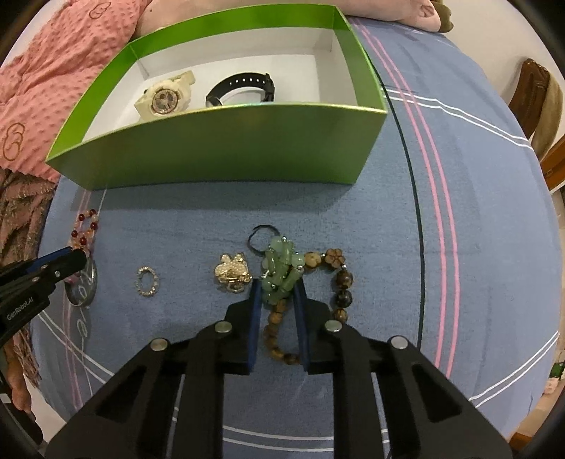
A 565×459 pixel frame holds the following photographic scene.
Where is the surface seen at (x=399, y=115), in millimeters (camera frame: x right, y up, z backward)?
(118, 114, -168)

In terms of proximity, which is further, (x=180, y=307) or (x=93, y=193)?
(x=93, y=193)

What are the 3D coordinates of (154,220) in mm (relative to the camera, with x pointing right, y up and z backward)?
(-100, 8, -153)

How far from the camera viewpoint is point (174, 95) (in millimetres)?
164

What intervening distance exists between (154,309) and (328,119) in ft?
0.539

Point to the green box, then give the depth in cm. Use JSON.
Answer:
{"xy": [226, 152], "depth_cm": 12.0}

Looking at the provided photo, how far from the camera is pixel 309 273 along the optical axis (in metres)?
0.134

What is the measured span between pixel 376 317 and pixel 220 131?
0.472 ft

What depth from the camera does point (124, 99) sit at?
0.195m

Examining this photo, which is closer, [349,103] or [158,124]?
[158,124]

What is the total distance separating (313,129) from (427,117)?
0.172m

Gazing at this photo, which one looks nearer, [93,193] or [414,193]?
[414,193]

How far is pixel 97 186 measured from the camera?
0.529 feet

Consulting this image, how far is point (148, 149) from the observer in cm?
11.4

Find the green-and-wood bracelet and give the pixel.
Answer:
[283,268]

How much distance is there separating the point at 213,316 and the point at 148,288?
57mm

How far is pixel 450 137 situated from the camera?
158mm

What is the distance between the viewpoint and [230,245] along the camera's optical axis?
14.3 centimetres

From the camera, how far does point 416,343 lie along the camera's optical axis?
113mm
